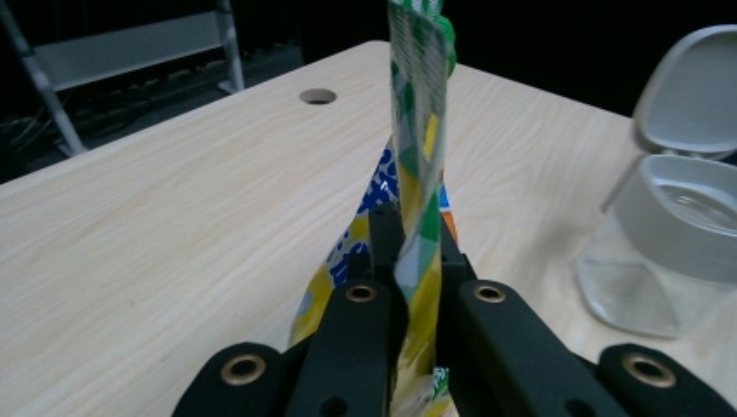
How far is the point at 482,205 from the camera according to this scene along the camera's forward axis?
358 millimetres

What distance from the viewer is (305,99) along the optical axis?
502mm

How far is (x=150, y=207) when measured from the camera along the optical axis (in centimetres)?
33.3

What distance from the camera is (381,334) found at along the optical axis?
0.062 meters

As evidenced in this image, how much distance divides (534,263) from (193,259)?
0.894ft

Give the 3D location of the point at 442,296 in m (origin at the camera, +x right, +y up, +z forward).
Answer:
(0.016, -0.019, 0.079)

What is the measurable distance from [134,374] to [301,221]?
16.0 centimetres

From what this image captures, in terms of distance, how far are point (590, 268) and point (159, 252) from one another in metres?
0.332

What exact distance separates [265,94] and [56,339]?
363 mm

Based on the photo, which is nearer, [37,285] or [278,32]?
[37,285]

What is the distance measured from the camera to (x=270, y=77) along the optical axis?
7.120 ft

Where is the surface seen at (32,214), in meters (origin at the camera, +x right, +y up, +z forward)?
(-0.285, -0.006, 0.317)

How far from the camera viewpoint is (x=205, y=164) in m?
0.383

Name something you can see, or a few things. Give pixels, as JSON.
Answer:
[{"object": "pouch", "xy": [418, 200]}]

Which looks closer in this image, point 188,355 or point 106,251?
point 188,355

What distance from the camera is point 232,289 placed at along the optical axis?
0.896ft

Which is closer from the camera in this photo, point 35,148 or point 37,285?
point 37,285

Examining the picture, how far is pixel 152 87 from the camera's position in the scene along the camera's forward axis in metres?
1.992
